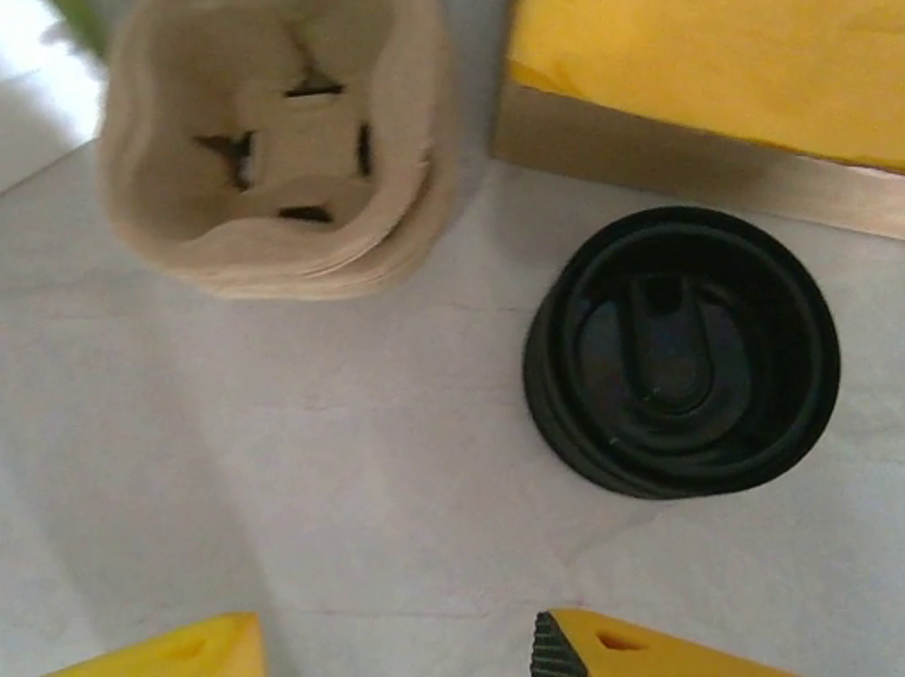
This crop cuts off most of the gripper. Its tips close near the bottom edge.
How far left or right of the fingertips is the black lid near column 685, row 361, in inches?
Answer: right 3.8
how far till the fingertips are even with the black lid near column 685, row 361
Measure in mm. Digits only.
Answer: 139
